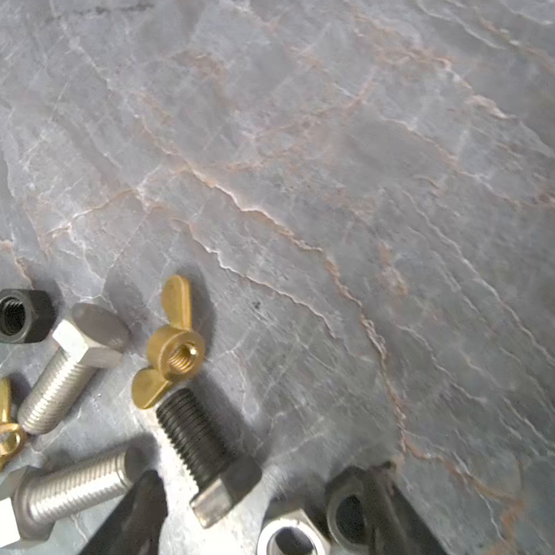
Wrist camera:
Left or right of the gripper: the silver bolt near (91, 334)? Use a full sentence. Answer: Measured against the claw, the silver bolt near (91, 334) lies left.
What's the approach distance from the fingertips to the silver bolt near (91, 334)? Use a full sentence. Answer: The remaining forward travel before the fingers are even with the silver bolt near (91, 334) is 0.048 meters.
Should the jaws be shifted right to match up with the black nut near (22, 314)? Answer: no
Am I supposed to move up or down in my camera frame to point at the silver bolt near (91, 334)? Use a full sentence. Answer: Per the wrist feed, pointing the jaws at the silver bolt near (91, 334) needs a move up.
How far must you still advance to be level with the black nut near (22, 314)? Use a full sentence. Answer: Projected onto the approach axis, the distance from the fingertips to the black nut near (22, 314) comes to 0.076 meters.
